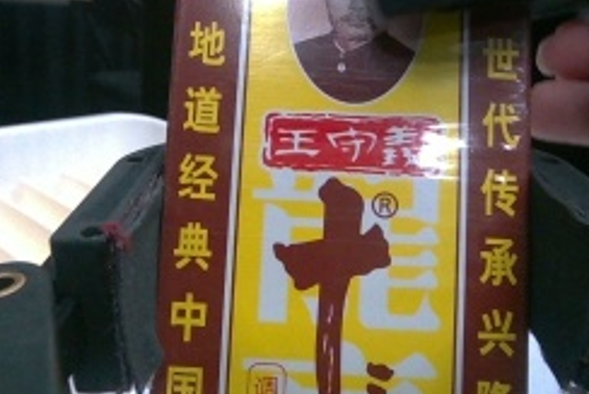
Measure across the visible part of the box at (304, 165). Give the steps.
Real span ≈ 5.3 cm
Edge pixels: (167, 165), (527, 165)
Span in pixels = 527 − 167 = 360 px
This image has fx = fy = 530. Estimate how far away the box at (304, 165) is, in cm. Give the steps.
Distance = focal length × real span / span in pixels = 530 × 5.3 / 360 = 7.8 cm
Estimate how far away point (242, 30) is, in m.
0.079
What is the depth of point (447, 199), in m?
0.076
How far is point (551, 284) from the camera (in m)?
0.071
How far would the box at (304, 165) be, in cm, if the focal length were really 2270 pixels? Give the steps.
Distance = focal length × real span / span in pixels = 2270 × 5.3 / 360 = 33.4 cm
